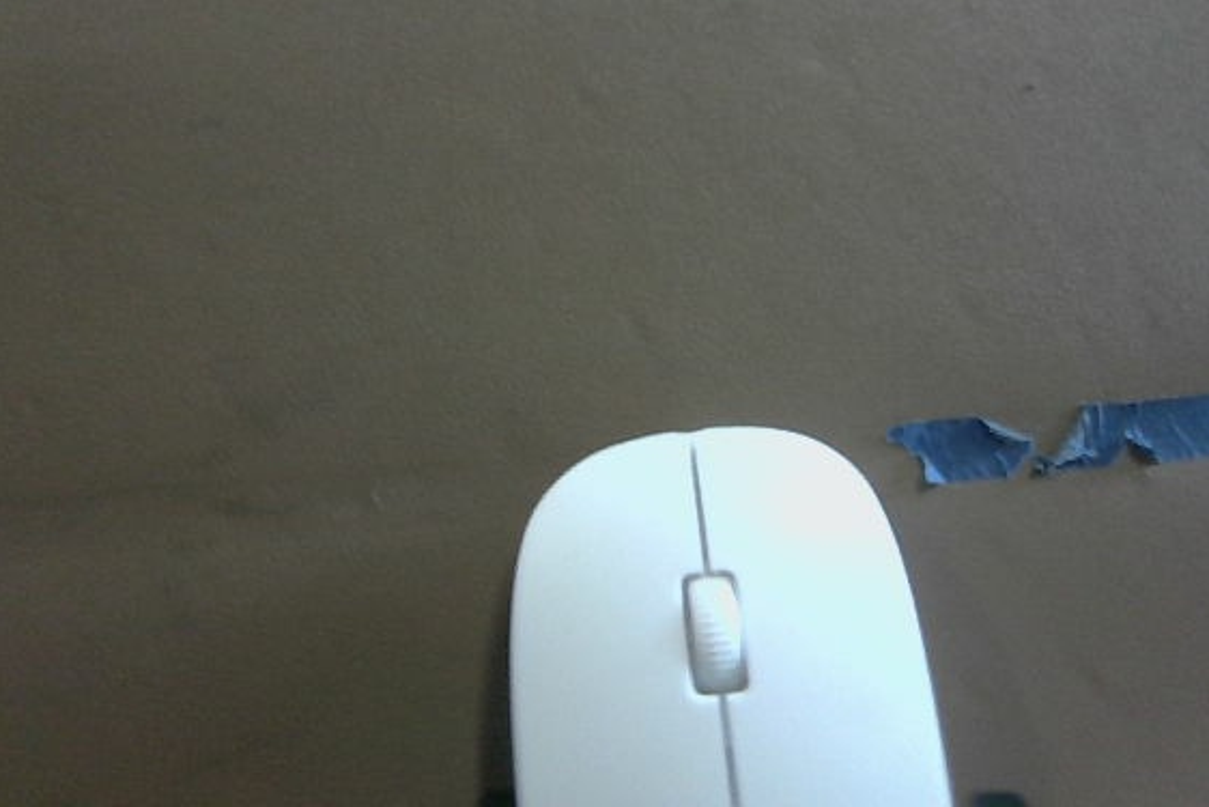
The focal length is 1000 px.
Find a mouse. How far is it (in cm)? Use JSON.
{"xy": [715, 640], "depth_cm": 13.5}
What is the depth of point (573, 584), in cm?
13.8
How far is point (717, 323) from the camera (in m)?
0.159
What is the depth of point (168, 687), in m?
0.153
